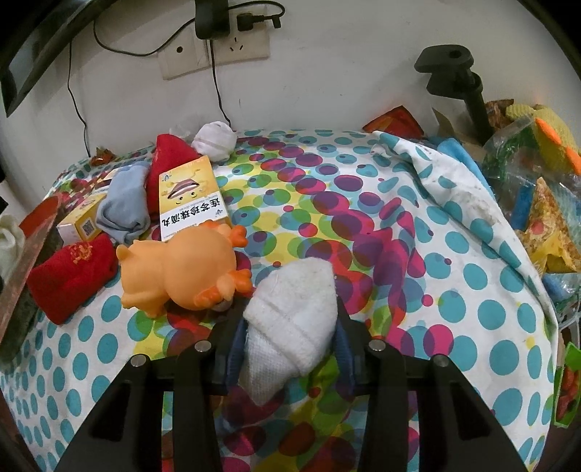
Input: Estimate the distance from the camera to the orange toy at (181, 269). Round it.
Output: In camera coordinates, the orange toy at (181, 269) has a depth of 4 in.
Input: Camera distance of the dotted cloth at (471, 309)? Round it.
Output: The distance from the camera to the dotted cloth at (471, 309) is 4 in.
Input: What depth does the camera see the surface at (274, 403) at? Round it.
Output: Relative to the camera, the surface at (274, 403) sits at a depth of 4 in.
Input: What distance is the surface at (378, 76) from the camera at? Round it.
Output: The surface at (378, 76) is at a depth of 8 in.
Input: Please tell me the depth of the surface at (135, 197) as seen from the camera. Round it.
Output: The surface at (135, 197) sits 6 in from the camera.
